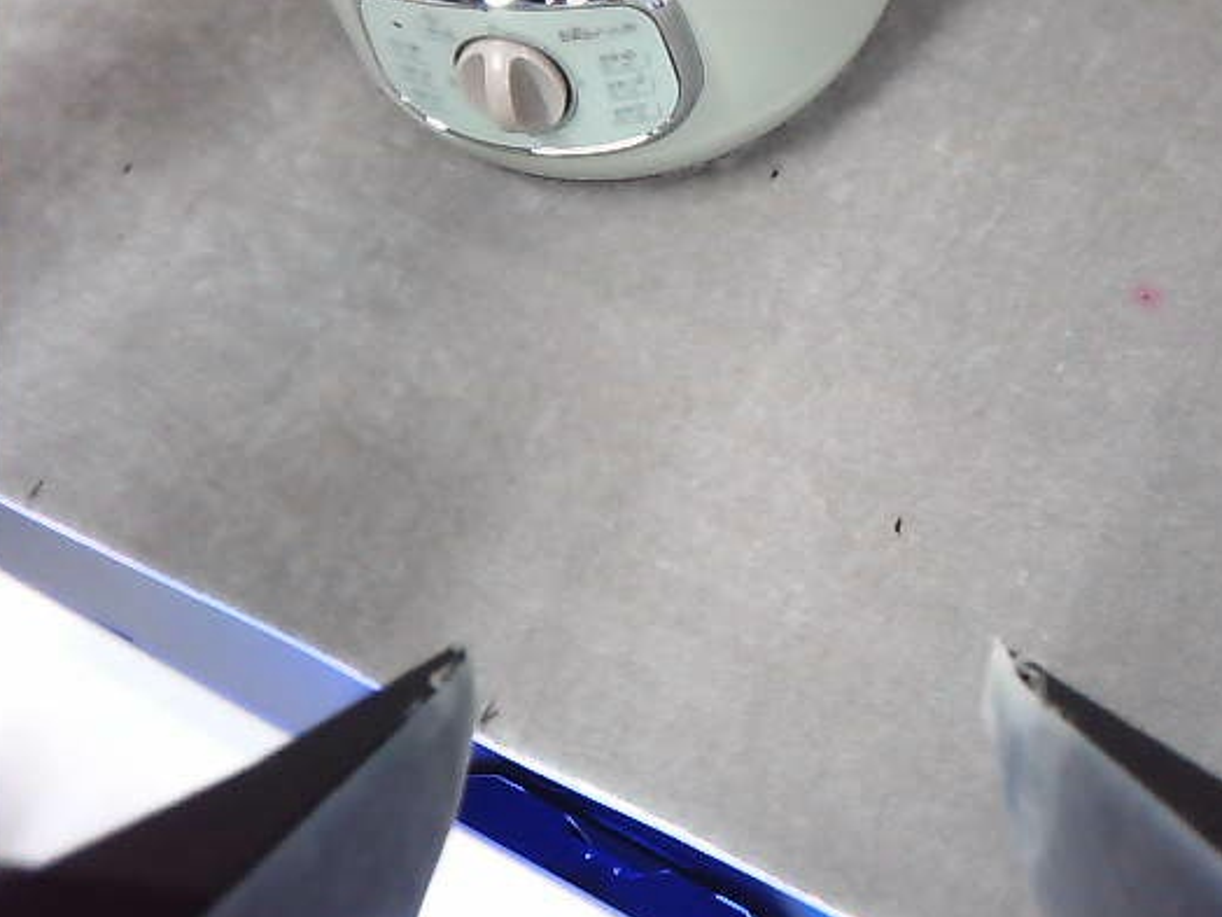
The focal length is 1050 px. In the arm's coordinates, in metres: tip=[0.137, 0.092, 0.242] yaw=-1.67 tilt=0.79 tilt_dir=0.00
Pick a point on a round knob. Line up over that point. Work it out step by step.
Round knob: at (514, 85)
Going straight down, the gripper lands at: (813, 839)
Offset right in the image ≈ -0.095 m
Offset up in the image ≈ 0.235 m
Image right, in the arm's axes = (cos(yaw), sin(yaw)) = (cos(-1.67), sin(-1.67)) = (-0.099, -0.995)
Image up, in the arm's axes = (-sin(yaw), cos(yaw)) = (0.995, -0.099)
Move = offset right · image right + offset up · image up = -0.095 · (-0.099, -0.995) + 0.235 · (0.995, -0.099) = (0.243, 0.071) m
Target = tip + move = (0.137, 0.092) + (0.243, 0.071) = (0.380, 0.163) m
Distance to move = √(0.243² + 0.071²) = 0.253 m
Already lined up (within 0.02 m)? 0.253 ≥ 0.02, so no
